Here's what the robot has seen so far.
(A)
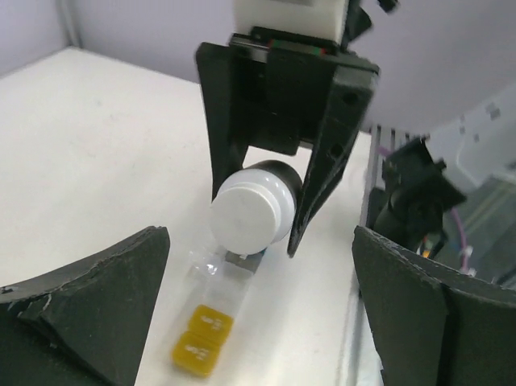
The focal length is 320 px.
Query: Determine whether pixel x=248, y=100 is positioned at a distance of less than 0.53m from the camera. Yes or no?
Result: Yes
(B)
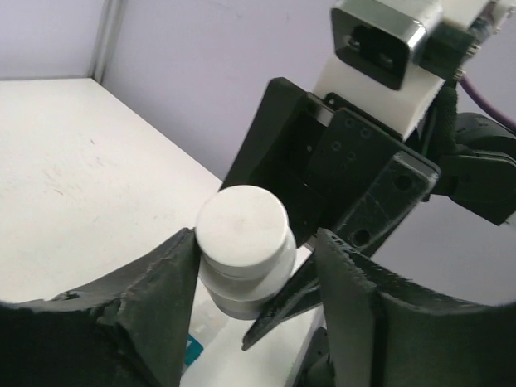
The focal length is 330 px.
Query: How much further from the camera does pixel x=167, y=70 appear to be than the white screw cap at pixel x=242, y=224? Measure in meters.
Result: 0.57m
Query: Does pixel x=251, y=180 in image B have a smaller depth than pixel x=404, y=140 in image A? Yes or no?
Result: Yes
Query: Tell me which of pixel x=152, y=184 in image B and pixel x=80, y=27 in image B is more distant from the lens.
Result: Pixel x=80, y=27 in image B
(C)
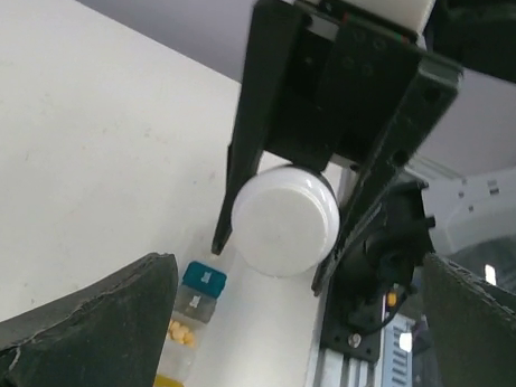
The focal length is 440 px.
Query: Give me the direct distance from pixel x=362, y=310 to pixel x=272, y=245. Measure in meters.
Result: 0.35m
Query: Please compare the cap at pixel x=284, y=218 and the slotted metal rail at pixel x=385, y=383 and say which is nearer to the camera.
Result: The cap
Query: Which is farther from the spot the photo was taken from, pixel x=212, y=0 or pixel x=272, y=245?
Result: Pixel x=212, y=0
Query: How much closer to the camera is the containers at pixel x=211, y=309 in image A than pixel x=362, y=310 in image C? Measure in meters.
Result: 0.17m
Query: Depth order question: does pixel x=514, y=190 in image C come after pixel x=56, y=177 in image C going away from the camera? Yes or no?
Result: No
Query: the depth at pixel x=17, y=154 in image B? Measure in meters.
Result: 0.48m
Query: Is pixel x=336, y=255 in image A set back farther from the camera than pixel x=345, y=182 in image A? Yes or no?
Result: No
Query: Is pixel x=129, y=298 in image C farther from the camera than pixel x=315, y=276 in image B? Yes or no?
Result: No
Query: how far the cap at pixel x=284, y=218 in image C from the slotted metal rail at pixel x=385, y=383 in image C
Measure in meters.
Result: 0.36m
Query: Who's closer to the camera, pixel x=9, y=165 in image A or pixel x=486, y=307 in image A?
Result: Pixel x=486, y=307 in image A
